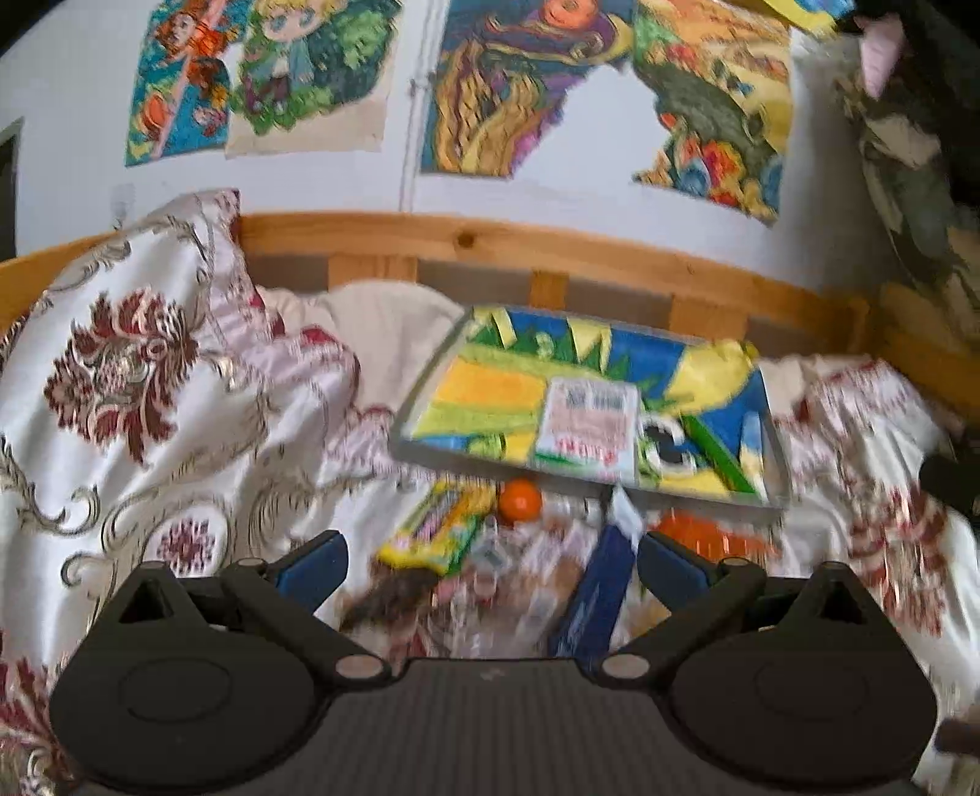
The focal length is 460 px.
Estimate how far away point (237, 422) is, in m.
0.321
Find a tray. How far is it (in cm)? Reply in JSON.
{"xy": [429, 392], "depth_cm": 46.5}
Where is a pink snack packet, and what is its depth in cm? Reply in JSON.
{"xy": [584, 427], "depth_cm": 43.2}
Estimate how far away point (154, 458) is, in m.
0.287
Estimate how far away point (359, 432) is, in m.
0.425
